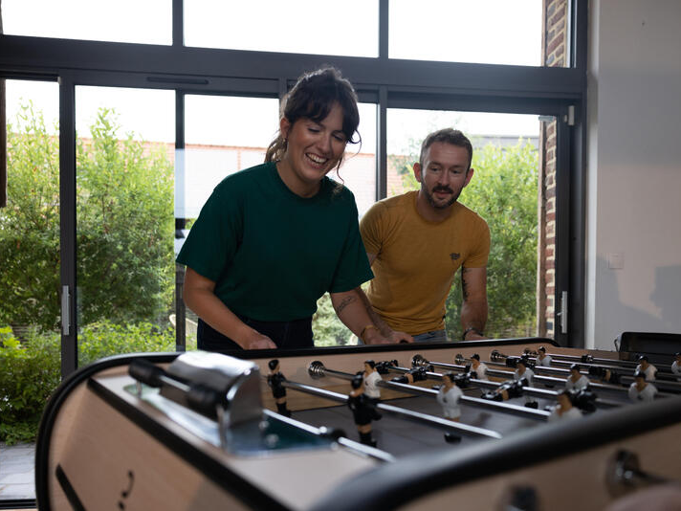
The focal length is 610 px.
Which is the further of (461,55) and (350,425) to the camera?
(461,55)

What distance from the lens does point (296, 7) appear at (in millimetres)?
3550

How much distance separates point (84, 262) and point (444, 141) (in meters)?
2.04

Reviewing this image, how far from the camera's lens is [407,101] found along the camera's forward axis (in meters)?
3.65

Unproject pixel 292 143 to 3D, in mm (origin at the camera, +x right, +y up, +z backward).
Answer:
(-147, 343, -1851)

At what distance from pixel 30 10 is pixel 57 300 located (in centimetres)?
210

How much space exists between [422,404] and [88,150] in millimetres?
2586

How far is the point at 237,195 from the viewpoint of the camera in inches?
71.5

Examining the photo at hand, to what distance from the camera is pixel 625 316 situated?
3600 mm

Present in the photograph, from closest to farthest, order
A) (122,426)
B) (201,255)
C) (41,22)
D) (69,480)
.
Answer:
1. (122,426)
2. (69,480)
3. (201,255)
4. (41,22)

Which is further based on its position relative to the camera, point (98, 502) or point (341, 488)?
point (98, 502)

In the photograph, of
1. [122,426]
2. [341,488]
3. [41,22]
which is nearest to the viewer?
[341,488]

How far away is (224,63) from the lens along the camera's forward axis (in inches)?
132

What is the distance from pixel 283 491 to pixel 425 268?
6.71 feet

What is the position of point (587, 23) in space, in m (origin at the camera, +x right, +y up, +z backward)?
(1.52, 1.43, -3.73)

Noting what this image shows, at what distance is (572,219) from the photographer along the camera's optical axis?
3.76 meters

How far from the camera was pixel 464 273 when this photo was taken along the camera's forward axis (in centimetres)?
277

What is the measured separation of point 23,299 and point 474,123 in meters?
3.51

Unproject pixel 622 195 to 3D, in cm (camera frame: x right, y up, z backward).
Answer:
(168, 36, -360)

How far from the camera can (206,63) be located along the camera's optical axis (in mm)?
3336

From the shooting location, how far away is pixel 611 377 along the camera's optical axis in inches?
57.0

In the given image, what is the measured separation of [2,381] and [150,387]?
14.6ft

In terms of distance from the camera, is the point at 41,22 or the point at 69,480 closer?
the point at 69,480
